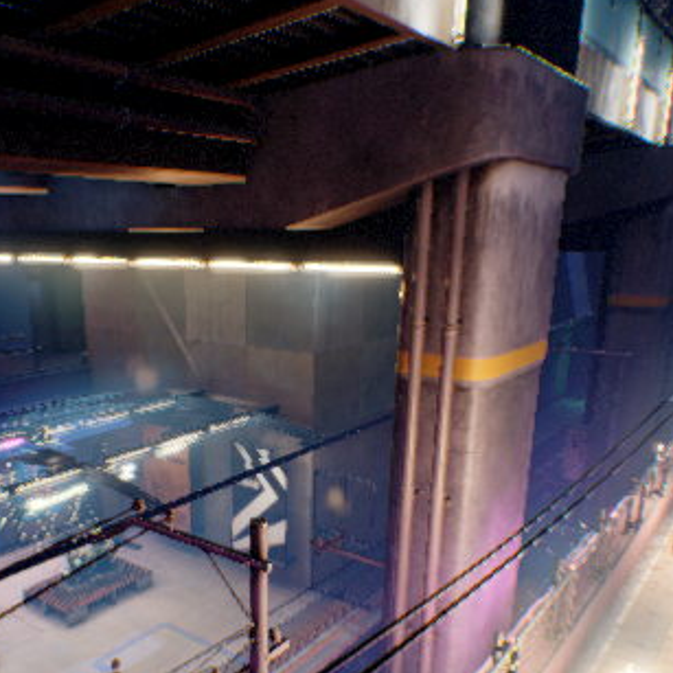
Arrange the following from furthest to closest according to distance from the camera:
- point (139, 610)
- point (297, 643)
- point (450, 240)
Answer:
point (139, 610) → point (297, 643) → point (450, 240)

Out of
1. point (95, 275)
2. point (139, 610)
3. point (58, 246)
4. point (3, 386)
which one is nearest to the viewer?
point (58, 246)

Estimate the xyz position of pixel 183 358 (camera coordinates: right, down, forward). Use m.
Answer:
(-6.20, 0.98, 27.71)

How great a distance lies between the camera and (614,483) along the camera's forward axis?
936 inches

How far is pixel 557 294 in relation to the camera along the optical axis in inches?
2757

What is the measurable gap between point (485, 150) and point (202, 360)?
18.7 meters

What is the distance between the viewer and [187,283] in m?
27.1

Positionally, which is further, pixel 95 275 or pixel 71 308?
pixel 71 308

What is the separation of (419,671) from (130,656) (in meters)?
12.7

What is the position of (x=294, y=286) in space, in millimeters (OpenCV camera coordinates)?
(-1530, -1565, 24502)

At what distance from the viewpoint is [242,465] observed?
25.5 metres

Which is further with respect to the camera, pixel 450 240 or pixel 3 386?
pixel 3 386

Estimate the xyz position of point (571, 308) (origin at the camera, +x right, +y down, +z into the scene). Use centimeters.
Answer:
(2134, -200, 6945)

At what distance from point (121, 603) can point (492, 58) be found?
21.4 meters

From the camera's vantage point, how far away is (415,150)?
1064 cm

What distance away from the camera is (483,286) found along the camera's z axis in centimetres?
1091

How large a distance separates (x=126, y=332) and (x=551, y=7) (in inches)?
869

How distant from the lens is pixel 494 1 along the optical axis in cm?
1040

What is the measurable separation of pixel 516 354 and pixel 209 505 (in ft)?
62.2

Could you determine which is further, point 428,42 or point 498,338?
point 498,338

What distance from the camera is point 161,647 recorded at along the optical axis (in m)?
21.1

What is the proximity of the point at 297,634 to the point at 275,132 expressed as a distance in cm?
1698

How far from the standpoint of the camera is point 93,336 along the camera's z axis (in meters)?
30.5
